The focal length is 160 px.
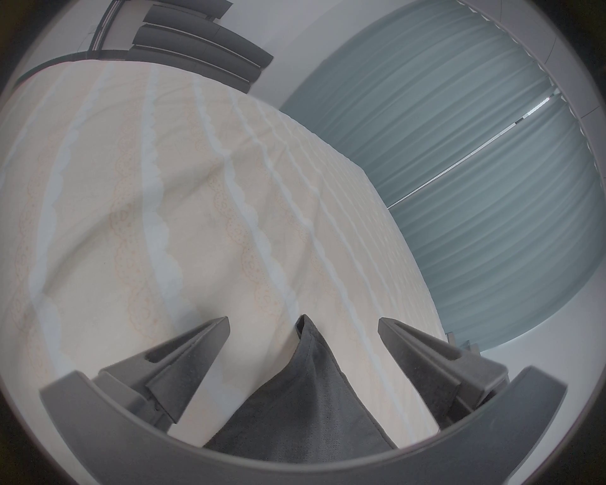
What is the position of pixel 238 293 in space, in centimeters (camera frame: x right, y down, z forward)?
(-4.4, 3.5, 10.6)

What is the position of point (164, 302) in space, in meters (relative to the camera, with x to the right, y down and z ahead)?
(-0.076, 0.033, 0.070)

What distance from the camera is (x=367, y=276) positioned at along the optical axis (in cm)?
26.5

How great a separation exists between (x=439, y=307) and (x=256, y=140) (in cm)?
177.2

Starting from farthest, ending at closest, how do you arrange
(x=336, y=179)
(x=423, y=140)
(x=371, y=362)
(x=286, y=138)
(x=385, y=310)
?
(x=423, y=140) → (x=336, y=179) → (x=286, y=138) → (x=385, y=310) → (x=371, y=362)

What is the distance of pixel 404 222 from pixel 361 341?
4.387 ft

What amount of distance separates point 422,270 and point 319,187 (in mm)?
1390

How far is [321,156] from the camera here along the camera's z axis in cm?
42.9

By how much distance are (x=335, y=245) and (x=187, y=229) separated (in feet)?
0.61

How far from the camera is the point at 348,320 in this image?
0.576 feet

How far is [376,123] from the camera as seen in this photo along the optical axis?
116.0cm

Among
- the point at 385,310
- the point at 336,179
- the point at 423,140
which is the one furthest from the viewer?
the point at 423,140

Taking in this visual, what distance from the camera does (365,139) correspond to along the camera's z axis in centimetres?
126.0

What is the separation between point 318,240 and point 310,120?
72.85 inches

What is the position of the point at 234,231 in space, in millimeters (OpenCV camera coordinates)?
(-55, -9, 126)

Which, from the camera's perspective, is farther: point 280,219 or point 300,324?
point 280,219

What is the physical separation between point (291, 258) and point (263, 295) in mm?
50

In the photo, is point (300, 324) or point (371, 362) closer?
point (300, 324)

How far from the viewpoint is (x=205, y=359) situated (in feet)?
0.21

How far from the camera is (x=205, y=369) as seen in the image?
0.200 ft

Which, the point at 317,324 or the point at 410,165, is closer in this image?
the point at 317,324

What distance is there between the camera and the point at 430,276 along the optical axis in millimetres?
1167

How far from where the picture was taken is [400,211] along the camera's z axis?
1.23 meters
